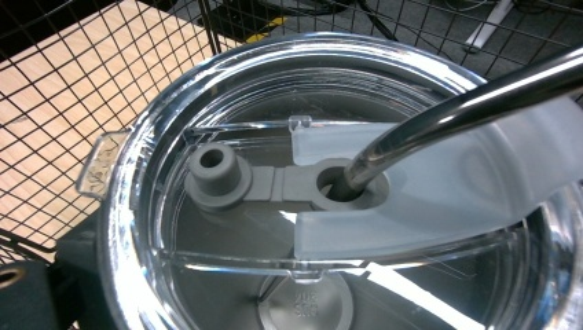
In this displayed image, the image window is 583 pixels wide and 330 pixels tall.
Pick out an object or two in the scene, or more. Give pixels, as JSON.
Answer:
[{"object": "grey plug", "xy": [215, 176]}, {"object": "clear lid", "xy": [206, 76]}, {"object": "metal straw", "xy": [475, 96]}]

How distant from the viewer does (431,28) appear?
143.6 cm

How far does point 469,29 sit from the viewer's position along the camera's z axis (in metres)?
1.45

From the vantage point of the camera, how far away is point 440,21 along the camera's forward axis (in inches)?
57.61
